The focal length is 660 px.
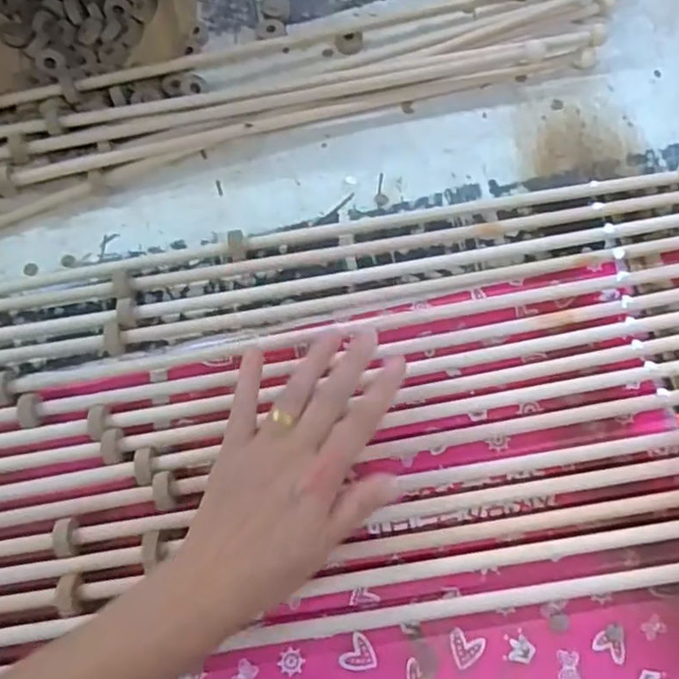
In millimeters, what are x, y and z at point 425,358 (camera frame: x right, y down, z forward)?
(65, 13, 486)

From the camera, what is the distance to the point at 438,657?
418 millimetres

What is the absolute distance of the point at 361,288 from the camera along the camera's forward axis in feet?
1.669

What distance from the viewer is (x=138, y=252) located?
53.5cm

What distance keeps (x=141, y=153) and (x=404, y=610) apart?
0.412 m

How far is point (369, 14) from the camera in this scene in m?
0.597

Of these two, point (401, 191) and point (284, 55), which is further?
point (284, 55)

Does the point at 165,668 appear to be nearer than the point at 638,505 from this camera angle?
Yes

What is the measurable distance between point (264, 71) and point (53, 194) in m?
0.212

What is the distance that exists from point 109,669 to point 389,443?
21.4 cm

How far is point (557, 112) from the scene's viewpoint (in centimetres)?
54.8

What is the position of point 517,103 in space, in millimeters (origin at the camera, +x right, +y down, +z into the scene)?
(155, -205, 554)

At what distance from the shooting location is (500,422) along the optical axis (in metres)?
0.465

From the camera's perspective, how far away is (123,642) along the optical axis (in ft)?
1.161

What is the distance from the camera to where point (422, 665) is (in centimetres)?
41.7

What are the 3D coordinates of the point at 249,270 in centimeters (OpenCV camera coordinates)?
(-7.0, -5.6, 52.2)

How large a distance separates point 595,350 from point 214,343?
28.3 centimetres

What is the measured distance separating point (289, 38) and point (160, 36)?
115mm

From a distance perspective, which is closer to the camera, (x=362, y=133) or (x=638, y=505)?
(x=638, y=505)

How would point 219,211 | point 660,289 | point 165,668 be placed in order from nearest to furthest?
1. point 165,668
2. point 660,289
3. point 219,211

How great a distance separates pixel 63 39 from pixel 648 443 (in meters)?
0.584

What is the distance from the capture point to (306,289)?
51.6cm

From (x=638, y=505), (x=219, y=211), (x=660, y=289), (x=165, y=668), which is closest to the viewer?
(x=165, y=668)
